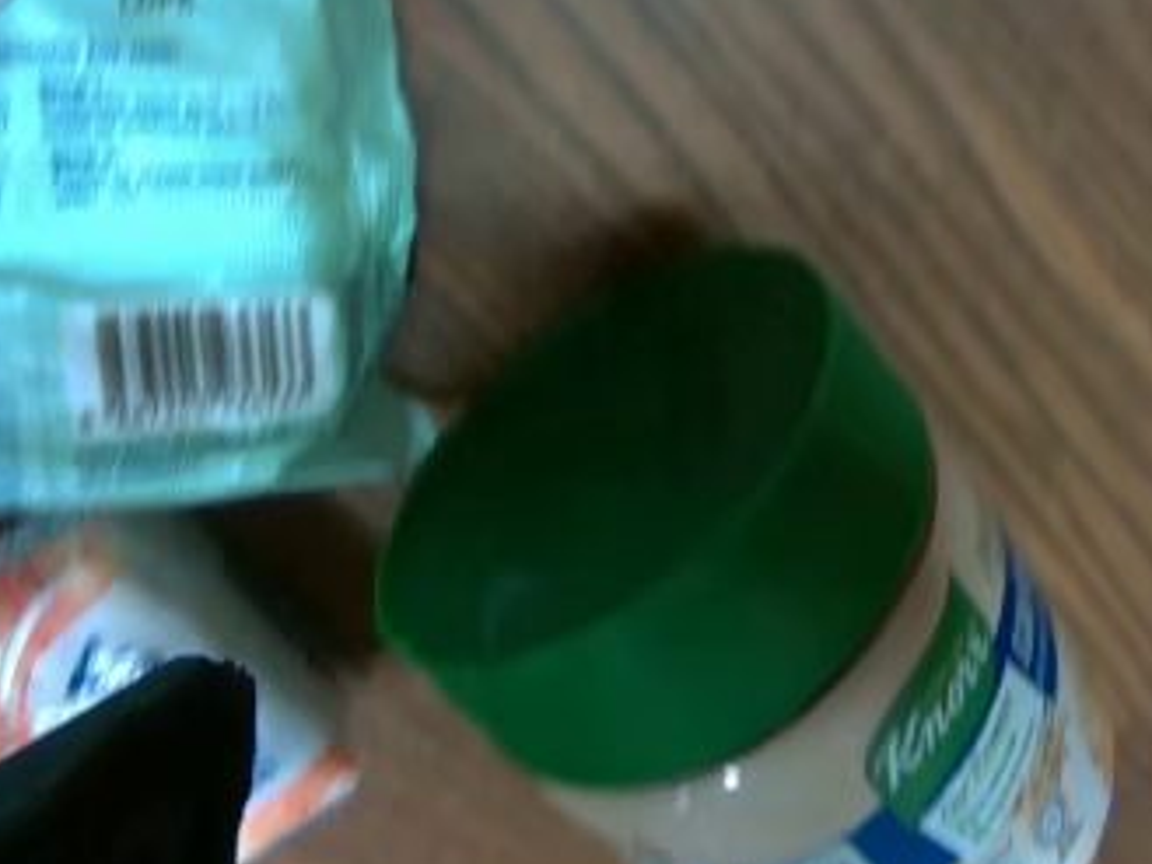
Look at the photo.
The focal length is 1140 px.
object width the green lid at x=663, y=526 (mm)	61
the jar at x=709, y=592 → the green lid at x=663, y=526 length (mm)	9
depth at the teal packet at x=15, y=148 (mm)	118
